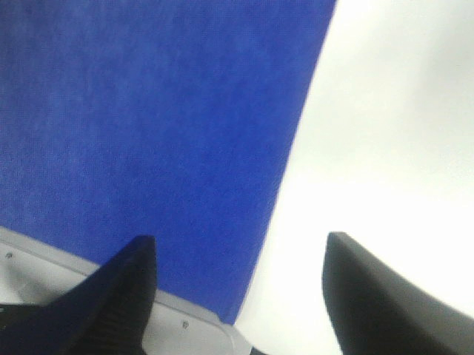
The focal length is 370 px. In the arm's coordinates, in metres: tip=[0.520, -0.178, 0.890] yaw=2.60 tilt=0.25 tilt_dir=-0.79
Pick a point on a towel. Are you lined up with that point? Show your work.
Towel: pixel (149, 125)
Where the gripper would land: (281, 154)
Offset right in the image ≈ -0.091 m
Offset up in the image ≈ 0.015 m
Image right, in the arm's axes = (cos(yaw), sin(yaw)) = (cos(2.60), sin(2.60)) = (-0.857, 0.516)
Image up, in the arm's axes = (-sin(yaw), cos(yaw)) = (-0.516, -0.857)
Move = offset right × image right + offset up × image up = -0.091 × (-0.857, 0.516) + 0.015 × (-0.516, -0.857) = (0.070, -0.060) m
New position = tip + move = (0.520, -0.178) + (0.070, -0.060) = (0.590, -0.238) m
Length of the move = √(0.070² + (-0.060)²) = 0.092 m
Lined up (within 0.02 m)? 0.092 ≥ 0.02, so no
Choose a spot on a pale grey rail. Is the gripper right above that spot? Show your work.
Pale grey rail: pixel (44, 271)
Where the gripper would land: (281, 154)
Offset right in the image ≈ -0.183 m
Offset up in the image ≈ -0.107 m
Image right, in the arm's axes = (cos(yaw), sin(yaw)) = (cos(2.60), sin(2.60)) = (-0.857, 0.516)
Image up, in the arm's axes = (-sin(yaw), cos(yaw)) = (-0.516, -0.857)
Move = offset right × image right + offset up × image up = -0.183 × (-0.857, 0.516) + (-0.107) × (-0.516, -0.857) = (0.212, -0.003) m
New position = tip + move = (0.520, -0.178) + (0.212, -0.003) = (0.732, -0.181) m
Length of the move = √(0.212² + (-0.003)²) = 0.212 m
Lined up (within 0.02 m)? 0.212 ≥ 0.02, so no
